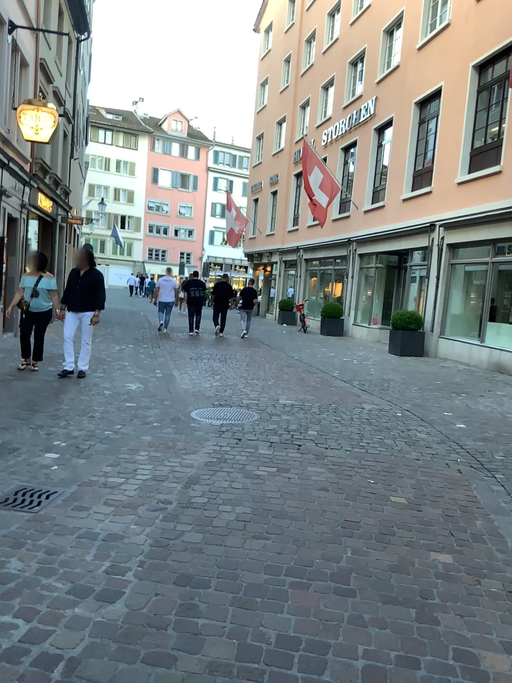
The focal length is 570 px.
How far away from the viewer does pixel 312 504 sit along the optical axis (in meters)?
3.43

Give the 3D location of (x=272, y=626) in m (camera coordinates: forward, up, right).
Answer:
(2.13, -1.10, 0.06)

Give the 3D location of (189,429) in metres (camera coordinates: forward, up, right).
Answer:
(4.95, -0.83, -0.57)

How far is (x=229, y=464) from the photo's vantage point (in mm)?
4094

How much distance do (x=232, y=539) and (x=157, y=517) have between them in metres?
0.45

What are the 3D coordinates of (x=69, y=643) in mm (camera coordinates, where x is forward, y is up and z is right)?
(1954, -1060, -637)

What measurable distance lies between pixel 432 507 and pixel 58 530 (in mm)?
2226

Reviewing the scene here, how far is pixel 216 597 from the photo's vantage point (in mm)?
2297

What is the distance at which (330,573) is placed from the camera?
258 cm

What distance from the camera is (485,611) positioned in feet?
7.87

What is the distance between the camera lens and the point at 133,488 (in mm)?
3467

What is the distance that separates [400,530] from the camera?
3150mm

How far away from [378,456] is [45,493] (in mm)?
2579

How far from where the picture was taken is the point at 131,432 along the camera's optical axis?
4.71 metres

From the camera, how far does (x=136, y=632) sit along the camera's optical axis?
6.69 feet

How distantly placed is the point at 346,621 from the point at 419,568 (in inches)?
26.3
